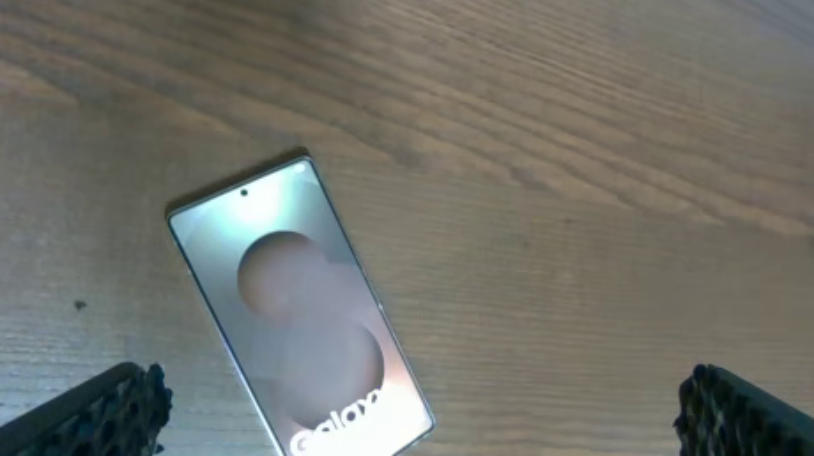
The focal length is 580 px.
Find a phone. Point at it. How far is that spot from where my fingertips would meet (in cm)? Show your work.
Where the fingertips would meet: pixel (418, 398), depth: about 9.5 cm
Phone: pixel (296, 308), depth: about 28.9 cm
Forward = object depth - fingertip depth = 28.9 - 9.5 = 19.4 cm
Right of the fingertips: about -6.4 cm
Down from the fingertips: about 2.3 cm
Straight-line distance = sqrt(forward^2 + right^2 + down^2) = sqrt(19.4^2 + (-6.4)^2 + 2.3^2) = 20.6 cm
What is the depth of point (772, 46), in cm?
52.1
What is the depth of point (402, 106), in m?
0.341
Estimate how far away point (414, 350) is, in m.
0.325
